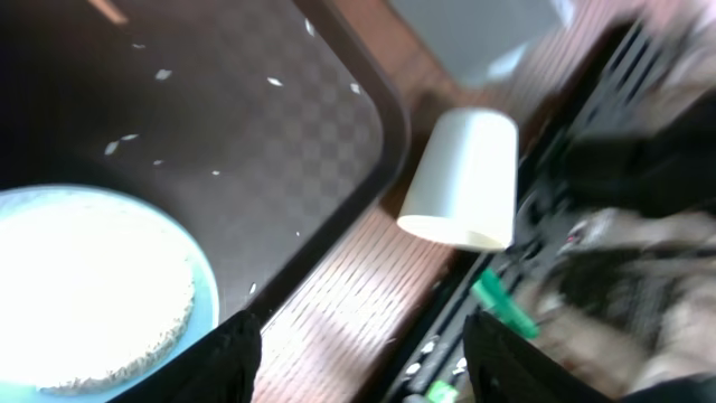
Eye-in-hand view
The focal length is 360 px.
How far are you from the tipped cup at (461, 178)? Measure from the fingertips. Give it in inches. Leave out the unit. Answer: 5.9
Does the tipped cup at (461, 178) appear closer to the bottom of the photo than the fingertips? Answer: no
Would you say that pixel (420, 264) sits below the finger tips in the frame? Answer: no
